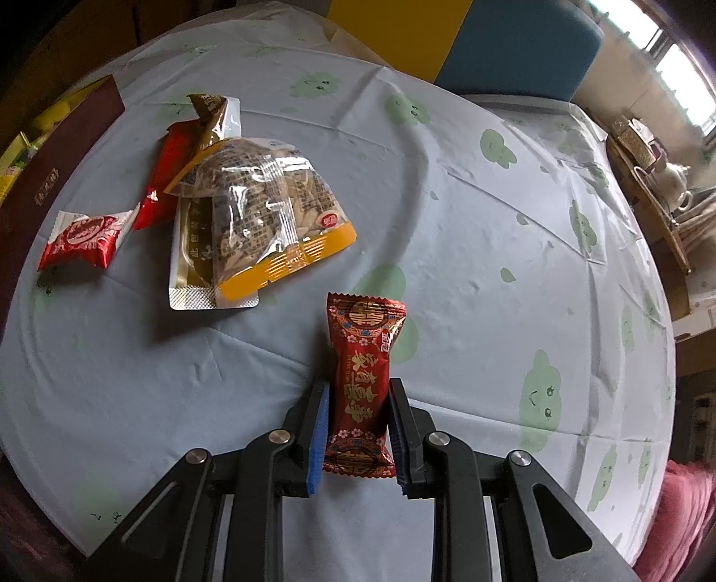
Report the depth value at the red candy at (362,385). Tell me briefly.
The depth is 4.2 inches.

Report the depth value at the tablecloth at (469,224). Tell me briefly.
The depth is 6.7 inches.

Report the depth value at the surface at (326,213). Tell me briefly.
The depth is 5.2 inches.

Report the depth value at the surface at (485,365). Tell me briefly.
The depth is 5.5 inches.

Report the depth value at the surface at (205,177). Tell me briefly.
The depth is 3.9 inches.

